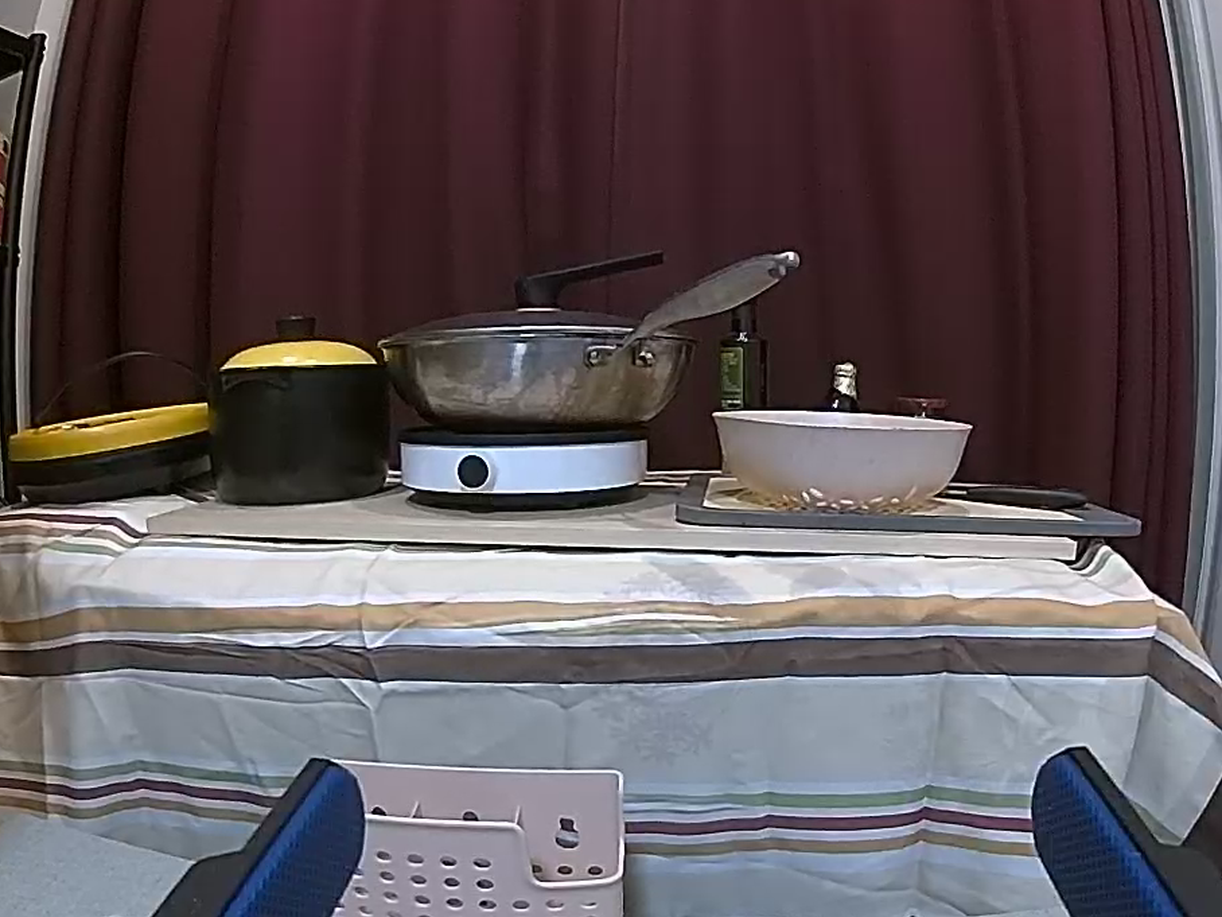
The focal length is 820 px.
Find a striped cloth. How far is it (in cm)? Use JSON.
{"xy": [825, 735], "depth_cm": 60.5}
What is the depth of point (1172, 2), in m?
0.90
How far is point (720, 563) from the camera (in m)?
0.65
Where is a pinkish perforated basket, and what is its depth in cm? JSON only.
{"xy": [482, 906], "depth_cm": 41.5}
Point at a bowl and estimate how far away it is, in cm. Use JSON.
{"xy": [856, 462], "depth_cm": 65.5}
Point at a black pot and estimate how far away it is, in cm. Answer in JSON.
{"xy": [302, 408], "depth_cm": 77.3}
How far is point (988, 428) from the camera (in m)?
1.09
